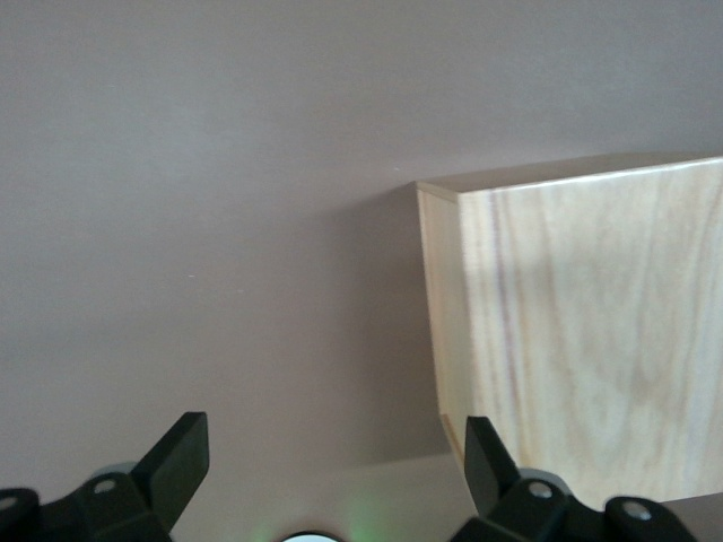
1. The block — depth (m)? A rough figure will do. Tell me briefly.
The camera is 0.38 metres from the block.
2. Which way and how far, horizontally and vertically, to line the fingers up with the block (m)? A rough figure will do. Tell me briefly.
Jog 0.19 metres right and 0.05 metres up.
